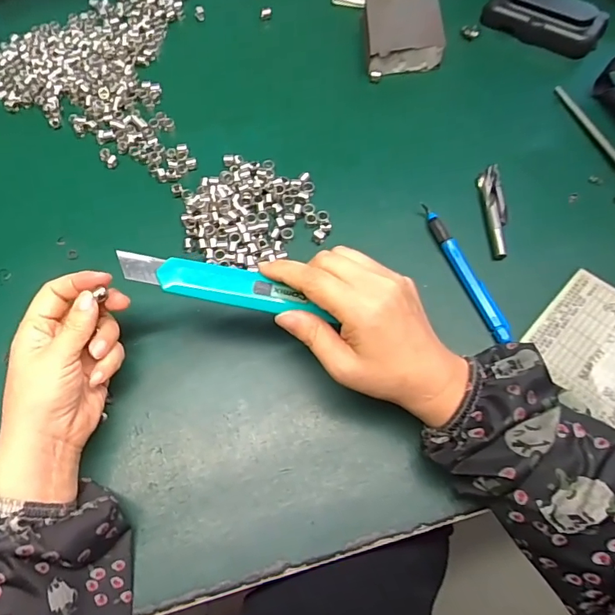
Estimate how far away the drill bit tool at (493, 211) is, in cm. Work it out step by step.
Opposite edges: (485, 168), (505, 257)
True span across the view ≈ 7.4 cm
Apparent span = √((505 − 485)² + (257 − 168)²) = 91 px
Focal length ≈ 460 px
Depth = focal length × true span ÷ apparent span = 460 × 7.4 ÷ 91 = 37.4 cm
